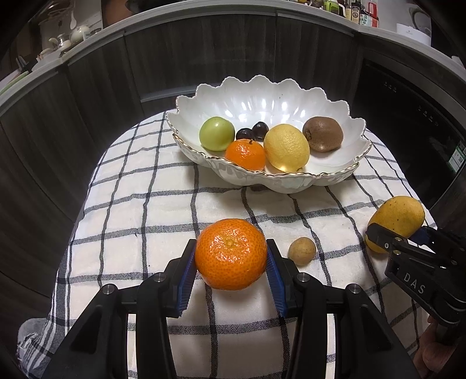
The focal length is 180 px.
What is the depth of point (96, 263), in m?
0.15
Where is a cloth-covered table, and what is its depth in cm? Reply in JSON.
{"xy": [121, 204], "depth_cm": 20.4}
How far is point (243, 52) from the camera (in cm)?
52.4
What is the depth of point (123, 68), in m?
0.50
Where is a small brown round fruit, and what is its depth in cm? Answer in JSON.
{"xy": [302, 250], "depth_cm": 14.3}
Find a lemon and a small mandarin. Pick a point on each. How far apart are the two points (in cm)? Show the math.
Lemon: pixel (287, 150), depth ≈ 18.6 cm
Small mandarin: pixel (245, 154), depth ≈ 19.0 cm
Gap across the image ≈ 4.7 cm
Depth gap = 19.0 - 18.6 = 0.4 cm
Straight-line distance = √(gap across the image² + depth gap²) = √(4.7² + 0.4²) = 4.7 cm
